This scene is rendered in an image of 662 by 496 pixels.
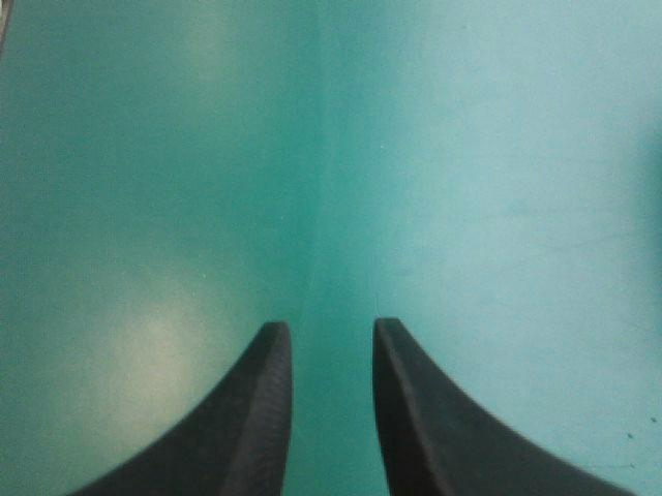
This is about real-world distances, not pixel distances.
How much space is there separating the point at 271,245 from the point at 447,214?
0.305ft

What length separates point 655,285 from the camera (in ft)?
0.816

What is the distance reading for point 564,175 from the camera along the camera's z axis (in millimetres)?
262

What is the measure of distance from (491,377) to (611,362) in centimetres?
5.6

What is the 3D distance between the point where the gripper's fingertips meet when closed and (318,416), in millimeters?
149

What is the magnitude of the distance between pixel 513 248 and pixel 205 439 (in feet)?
0.713

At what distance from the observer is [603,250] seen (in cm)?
25.4

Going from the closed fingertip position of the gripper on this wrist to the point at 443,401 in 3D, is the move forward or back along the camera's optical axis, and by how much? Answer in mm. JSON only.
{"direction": "back", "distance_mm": 39}

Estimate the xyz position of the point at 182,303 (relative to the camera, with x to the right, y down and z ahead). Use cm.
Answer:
(-7.5, 4.2, 26.7)

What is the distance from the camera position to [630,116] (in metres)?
0.264

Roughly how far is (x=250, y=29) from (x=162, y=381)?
0.646 ft

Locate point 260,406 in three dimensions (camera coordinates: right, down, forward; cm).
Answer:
(-1.1, 2.9, 8.1)

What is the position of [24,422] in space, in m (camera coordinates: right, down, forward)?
(-0.154, 0.102, 0.263)

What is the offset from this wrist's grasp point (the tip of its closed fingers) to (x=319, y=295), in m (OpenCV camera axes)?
(-0.006, 0.006, 0.143)

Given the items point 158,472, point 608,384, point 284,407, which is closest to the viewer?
point 158,472

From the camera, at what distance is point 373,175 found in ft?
0.888

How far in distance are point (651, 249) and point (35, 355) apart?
31.5cm

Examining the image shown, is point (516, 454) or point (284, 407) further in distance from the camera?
point (284, 407)

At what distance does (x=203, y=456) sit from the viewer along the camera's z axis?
2.66 inches

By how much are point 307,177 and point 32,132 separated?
0.158m

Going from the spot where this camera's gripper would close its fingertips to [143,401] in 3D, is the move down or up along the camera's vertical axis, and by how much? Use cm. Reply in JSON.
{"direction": "down", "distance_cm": 5.9}

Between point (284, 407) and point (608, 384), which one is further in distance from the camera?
point (608, 384)

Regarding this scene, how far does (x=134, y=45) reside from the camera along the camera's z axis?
0.296 m

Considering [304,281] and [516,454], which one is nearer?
[516,454]

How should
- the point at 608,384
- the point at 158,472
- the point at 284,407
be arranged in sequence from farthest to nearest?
the point at 608,384 > the point at 284,407 > the point at 158,472

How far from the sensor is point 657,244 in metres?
0.252

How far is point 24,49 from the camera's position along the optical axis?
30.1 cm
